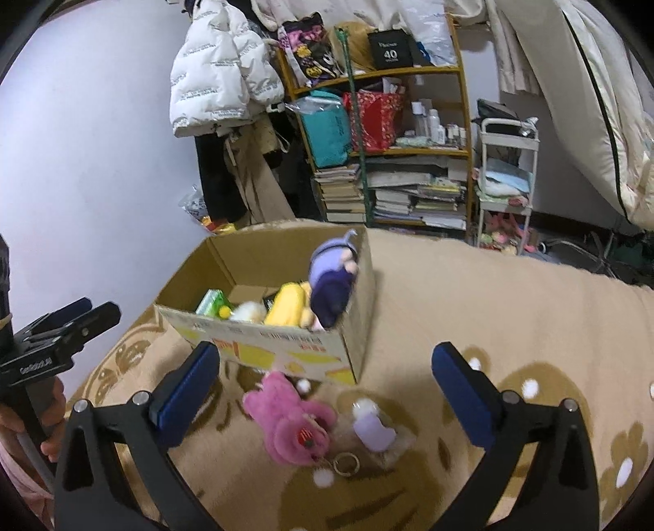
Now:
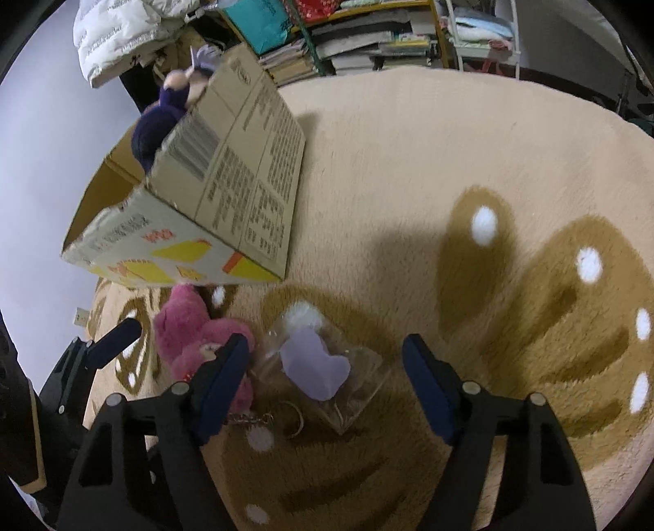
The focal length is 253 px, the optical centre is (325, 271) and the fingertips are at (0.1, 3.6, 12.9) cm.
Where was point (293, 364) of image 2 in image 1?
[363, 430]
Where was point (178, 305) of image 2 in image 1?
[284, 386]
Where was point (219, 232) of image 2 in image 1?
[350, 357]
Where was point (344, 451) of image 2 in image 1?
[382, 483]
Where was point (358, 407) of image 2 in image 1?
[396, 456]
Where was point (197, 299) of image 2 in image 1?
[291, 384]
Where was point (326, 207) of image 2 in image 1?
[387, 346]
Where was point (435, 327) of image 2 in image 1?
[440, 420]
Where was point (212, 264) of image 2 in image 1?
[325, 368]
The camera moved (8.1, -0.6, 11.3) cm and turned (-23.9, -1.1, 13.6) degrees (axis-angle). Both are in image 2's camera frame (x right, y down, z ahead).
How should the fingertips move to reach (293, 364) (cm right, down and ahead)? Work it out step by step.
Match in image 1: (363, 430)
Lens distortion: too large to triangulate
Depth by eye ≈ 13.2 cm
Right of the camera ≈ -1.8 cm
Down from the camera ≈ 5.2 cm
Offset = (right, down, depth) − fingertips = (-1.8, 5.2, 13.2) − (0.1, 3.6, 12.9) = (-1.9, 1.6, 0.3) cm
Between the fingers? maybe
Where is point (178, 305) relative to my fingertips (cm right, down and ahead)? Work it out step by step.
Match in image 1: (284, 386)
Lens distortion: too large to triangulate
Depth by eye ≈ 15.3 cm
Right of the camera ≈ -10.2 cm
Down from the camera ≈ 2.4 cm
Offset = (right, down, depth) − fingertips = (-10.2, 2.4, 15.3) − (0.1, 3.6, 12.9) = (-10.3, -1.2, 2.4) cm
Between the fingers? no
